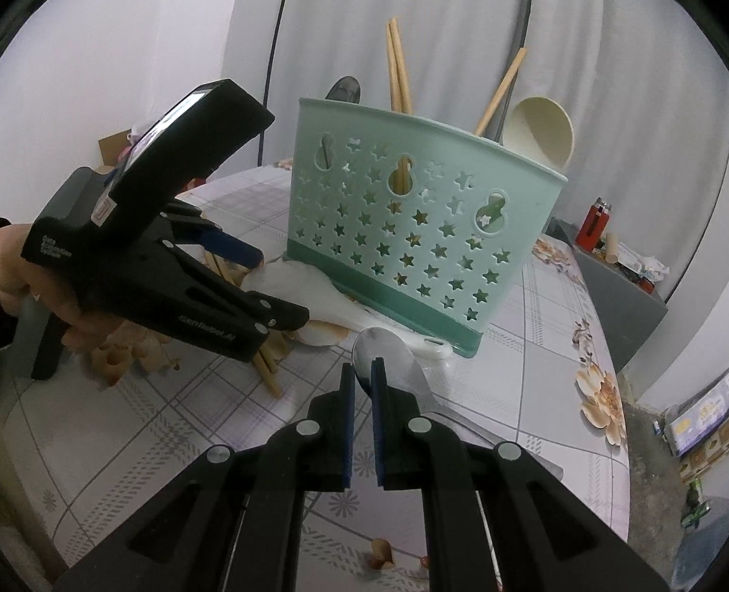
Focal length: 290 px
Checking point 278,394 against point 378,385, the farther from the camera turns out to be point 278,394.
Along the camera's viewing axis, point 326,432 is 76 millimeters out.
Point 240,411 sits 141 millimeters from the camera.
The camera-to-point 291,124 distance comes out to 1114 millimeters.
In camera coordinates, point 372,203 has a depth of 186 millimeters.
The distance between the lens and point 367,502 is 117 millimeters.
